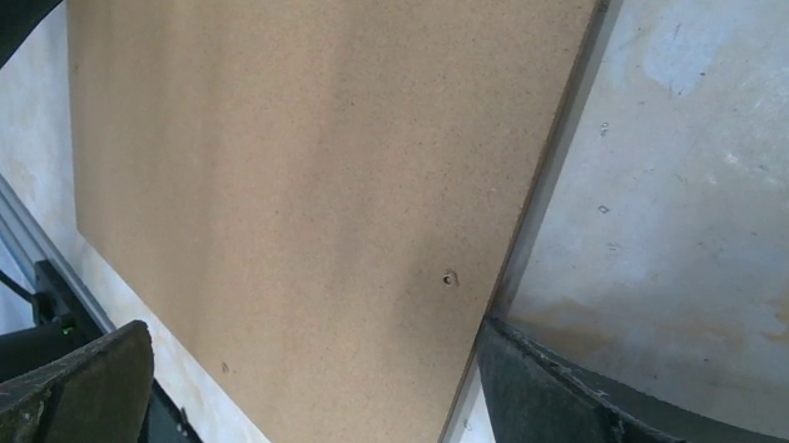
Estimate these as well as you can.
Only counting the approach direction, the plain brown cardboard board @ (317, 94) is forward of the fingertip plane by eight centimetres.
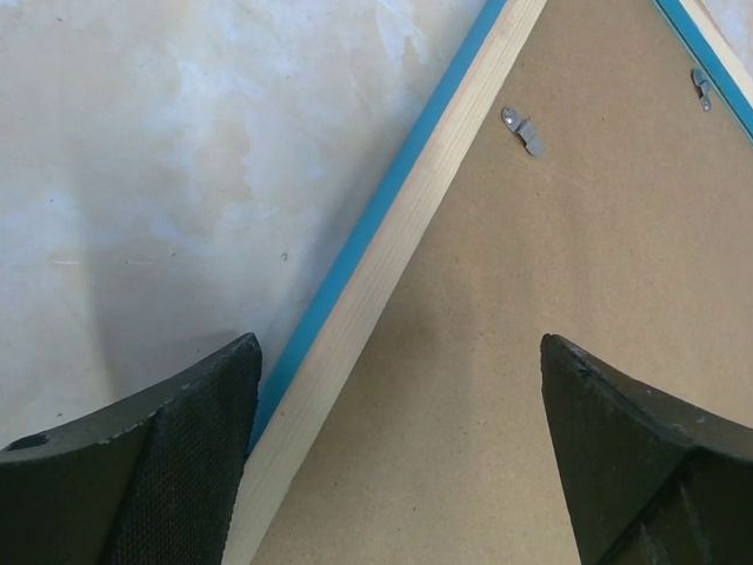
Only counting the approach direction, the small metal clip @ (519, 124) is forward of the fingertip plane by ten centimetres.
